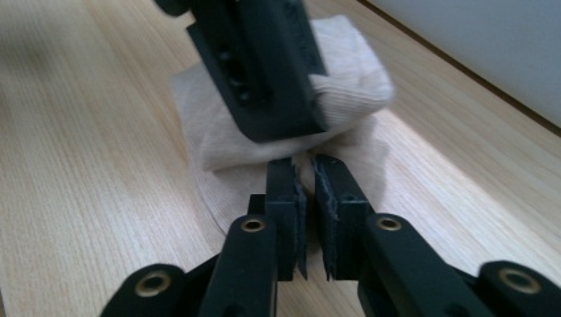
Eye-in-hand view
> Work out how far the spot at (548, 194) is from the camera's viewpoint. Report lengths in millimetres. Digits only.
113
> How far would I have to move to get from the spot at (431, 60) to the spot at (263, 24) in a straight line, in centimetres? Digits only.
12.2
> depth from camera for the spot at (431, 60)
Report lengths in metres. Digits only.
0.149
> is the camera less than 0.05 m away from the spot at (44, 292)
no
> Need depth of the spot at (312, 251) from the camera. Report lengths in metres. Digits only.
0.096
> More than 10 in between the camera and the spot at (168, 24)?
no
